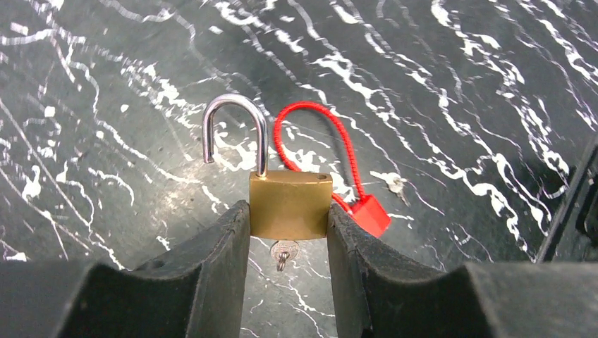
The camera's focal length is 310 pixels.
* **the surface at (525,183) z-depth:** 35 centimetres
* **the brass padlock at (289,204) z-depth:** 13 centimetres
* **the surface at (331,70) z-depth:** 29 centimetres
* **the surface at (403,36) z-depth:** 33 centimetres
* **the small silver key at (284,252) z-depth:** 15 centimetres
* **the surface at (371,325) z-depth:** 6 centimetres
